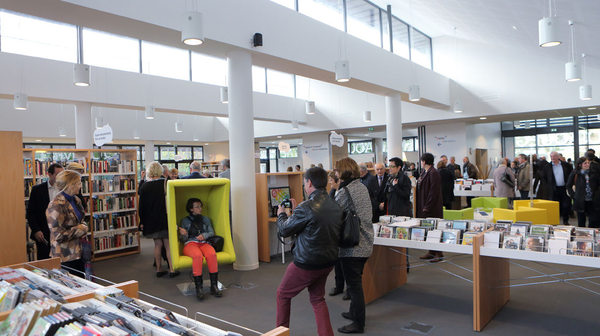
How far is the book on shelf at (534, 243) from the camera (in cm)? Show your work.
Edge pixels: (525, 243), (545, 243)
True size ≈ 17.2 cm
Size in pixels = 545 - 525 = 20 px
Focal length ≈ 390 px
Depth = focal length · true size / size in pixels = 390 · 17.2 / 20 = 335.4 cm
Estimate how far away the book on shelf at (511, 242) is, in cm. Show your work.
Edge pixels: (502, 242), (522, 242)
True size ≈ 17.3 cm
Size in pixels = 522 - 502 = 20 px
Depth = focal length · true size / size in pixels = 390 · 17.3 / 20 = 337.4 cm
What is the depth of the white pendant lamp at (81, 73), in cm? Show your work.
Edge pixels: (81, 63), (81, 86)
True size ≈ 38.3 cm
Size in pixels = 86 - 63 = 23 px
Depth = focal length · true size / size in pixels = 390 · 38.3 / 23 = 649.4 cm
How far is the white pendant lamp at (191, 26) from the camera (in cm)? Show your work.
Edge pixels: (193, 11), (193, 45)
True size ≈ 38.8 cm
Size in pixels = 45 - 11 = 34 px
Depth = focal length · true size / size in pixels = 390 · 38.8 / 34 = 445.1 cm
